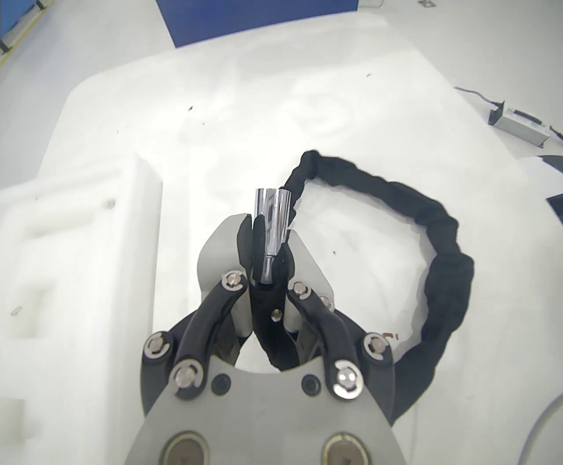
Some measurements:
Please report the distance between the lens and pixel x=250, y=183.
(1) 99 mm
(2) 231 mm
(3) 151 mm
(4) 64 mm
2

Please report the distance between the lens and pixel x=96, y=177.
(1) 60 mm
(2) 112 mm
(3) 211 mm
3

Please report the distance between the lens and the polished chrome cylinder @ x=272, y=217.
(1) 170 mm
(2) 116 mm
2

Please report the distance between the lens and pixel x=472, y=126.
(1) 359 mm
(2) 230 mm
2

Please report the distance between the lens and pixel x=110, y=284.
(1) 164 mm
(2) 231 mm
1

